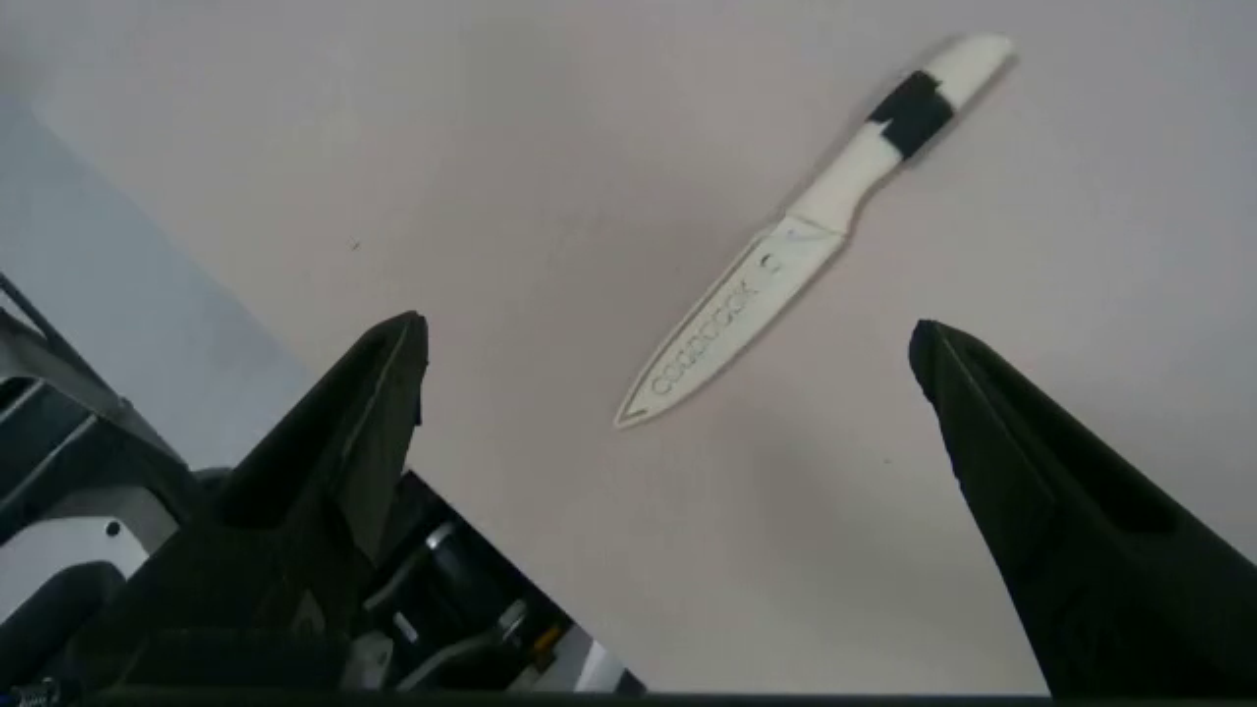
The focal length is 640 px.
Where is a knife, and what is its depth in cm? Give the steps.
Position in the image: (806, 232)
Edge pixels: (787, 209), (835, 253)
Span in the image = √((835 − 787)² + (253 − 209)²) = 65 px
Actual span ≈ 2.4 cm
Depth = focal length × actual span ÷ span in the image = 640 × 2.4 ÷ 65 = 23.6 cm
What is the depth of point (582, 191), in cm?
26.5
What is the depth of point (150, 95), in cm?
32.1
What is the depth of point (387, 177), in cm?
28.5
